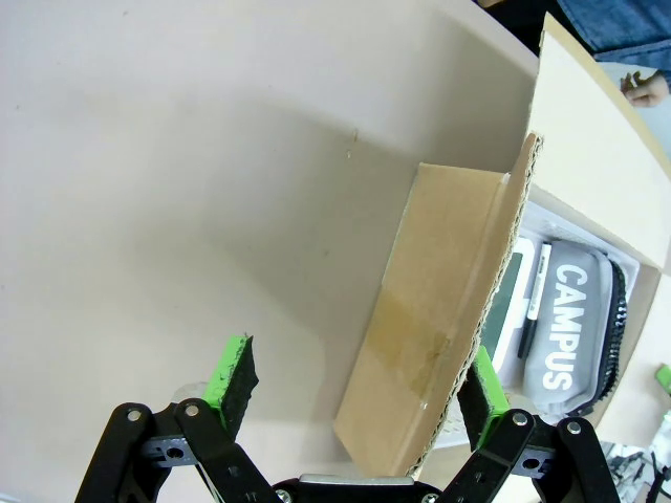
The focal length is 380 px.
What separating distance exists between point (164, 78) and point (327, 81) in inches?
4.58

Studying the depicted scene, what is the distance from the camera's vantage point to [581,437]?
0.080m

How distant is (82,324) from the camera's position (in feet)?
0.766

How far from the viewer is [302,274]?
290 mm

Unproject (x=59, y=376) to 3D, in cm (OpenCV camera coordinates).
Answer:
(-21.7, 9.4, 23.3)

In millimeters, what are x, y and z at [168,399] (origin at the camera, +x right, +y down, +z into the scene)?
(-135, 115, 273)

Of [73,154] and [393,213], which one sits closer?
[73,154]

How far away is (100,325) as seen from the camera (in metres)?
0.239

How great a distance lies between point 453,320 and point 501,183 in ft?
0.291

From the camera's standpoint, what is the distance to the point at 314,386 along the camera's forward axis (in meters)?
0.321

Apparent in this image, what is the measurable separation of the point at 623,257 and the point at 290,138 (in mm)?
370

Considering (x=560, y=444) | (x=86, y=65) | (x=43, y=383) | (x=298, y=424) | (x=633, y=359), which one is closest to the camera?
(x=560, y=444)

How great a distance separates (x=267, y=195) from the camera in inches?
10.42

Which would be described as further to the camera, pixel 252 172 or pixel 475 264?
pixel 252 172

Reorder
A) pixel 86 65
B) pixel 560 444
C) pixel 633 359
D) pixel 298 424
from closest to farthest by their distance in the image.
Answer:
pixel 560 444 → pixel 86 65 → pixel 298 424 → pixel 633 359

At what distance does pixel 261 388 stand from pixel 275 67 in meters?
0.250

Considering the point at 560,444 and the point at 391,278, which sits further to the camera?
the point at 391,278

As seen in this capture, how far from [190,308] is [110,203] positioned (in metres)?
0.095

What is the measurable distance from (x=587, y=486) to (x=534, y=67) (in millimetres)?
395

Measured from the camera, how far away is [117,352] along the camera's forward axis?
0.817 feet

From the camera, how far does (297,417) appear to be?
32.3cm

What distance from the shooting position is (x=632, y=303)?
38.2 centimetres

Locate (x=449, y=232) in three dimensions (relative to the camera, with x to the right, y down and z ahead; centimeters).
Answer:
(7.7, -1.7, 25.1)
